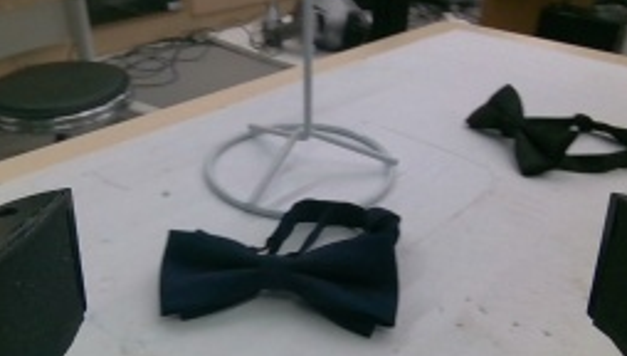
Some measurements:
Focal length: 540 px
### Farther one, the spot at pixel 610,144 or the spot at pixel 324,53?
the spot at pixel 324,53

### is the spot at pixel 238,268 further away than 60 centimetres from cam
no

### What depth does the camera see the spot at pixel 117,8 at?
257.2 centimetres

